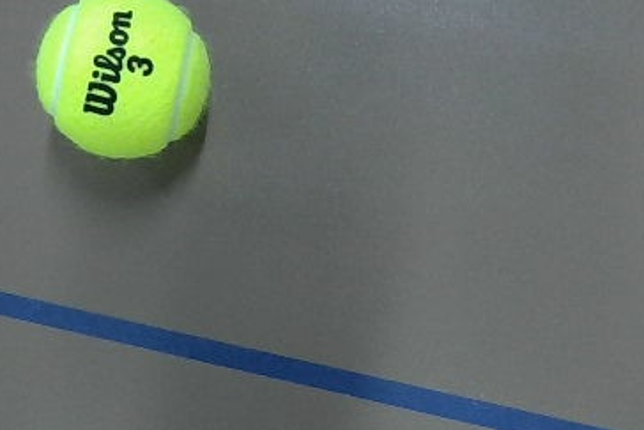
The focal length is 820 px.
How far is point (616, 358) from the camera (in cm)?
34.4
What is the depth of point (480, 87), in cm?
36.1
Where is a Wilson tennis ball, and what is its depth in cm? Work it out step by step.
Location: (122, 71)
Opposite edges: (78, 2), (165, 143)
Size in the image = √((165 - 78)² + (143 - 2)²) = 166 px
Actual size ≈ 6.4 cm
Distance from the camera = focal length · actual size / size in the image = 820 · 6.4 / 166 = 31.6 cm
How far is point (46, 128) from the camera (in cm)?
36.9
